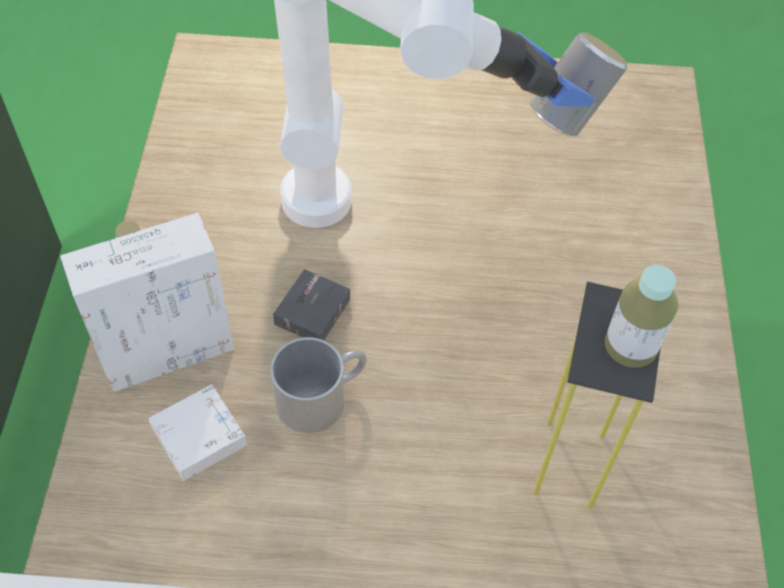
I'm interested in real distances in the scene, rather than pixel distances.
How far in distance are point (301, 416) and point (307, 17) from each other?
0.470 metres

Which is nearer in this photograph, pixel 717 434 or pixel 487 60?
pixel 487 60

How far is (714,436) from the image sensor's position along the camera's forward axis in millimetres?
1268

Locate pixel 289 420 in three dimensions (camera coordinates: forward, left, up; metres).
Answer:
(1.243, 0.126, -0.156)

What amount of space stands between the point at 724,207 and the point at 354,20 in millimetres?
1060

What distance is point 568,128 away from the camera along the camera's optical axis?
124.9 centimetres

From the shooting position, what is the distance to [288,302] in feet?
4.377

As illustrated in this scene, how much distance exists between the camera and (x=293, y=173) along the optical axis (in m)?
1.452

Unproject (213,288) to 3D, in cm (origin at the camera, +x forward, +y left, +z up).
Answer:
(119.9, 21.2, 0.6)

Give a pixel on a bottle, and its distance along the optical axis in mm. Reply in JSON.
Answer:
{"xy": [643, 318], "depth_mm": 918}

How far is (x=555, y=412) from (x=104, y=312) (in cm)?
55.2

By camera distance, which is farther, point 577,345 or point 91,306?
point 91,306

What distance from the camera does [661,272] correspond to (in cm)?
90.9

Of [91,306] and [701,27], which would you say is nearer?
[91,306]

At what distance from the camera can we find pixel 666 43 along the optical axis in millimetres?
2624

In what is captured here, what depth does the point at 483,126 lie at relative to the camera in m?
1.563

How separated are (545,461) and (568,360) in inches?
4.58

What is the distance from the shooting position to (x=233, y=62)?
162.9 centimetres

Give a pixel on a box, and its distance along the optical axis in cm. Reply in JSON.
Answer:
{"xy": [151, 300], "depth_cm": 116.8}
